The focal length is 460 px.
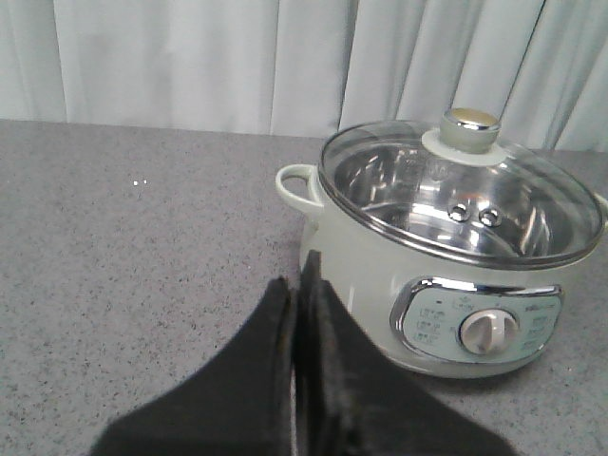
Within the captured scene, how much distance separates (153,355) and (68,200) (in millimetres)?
267

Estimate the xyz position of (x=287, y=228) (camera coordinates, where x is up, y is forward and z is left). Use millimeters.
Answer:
(-26, 554, 21)

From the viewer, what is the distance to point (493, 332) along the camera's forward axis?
1.047 feet

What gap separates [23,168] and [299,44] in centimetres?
41.7

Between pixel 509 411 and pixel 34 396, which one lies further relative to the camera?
pixel 509 411

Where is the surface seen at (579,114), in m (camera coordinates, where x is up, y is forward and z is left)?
(0.164, 0.833, -0.486)

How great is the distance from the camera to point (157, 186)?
60.4 centimetres

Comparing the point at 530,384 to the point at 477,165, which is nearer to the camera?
the point at 477,165

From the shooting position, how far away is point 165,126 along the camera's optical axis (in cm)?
76.0

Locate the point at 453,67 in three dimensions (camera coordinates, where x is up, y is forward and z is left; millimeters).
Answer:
(228, 768, -244)

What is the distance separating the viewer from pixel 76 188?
1.900ft

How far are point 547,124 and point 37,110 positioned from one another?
2.796ft

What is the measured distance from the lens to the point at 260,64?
71.5cm

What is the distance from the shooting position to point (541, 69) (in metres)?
0.776

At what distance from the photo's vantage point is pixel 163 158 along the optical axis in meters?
0.674

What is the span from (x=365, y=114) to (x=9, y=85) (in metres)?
0.542

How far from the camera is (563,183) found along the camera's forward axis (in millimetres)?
424

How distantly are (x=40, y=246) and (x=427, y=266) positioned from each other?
1.279 feet

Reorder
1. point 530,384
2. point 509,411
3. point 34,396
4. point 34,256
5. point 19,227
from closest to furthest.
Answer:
point 34,396
point 509,411
point 530,384
point 34,256
point 19,227

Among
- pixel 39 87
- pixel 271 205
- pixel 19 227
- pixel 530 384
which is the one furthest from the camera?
pixel 39 87

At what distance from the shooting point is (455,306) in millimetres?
321
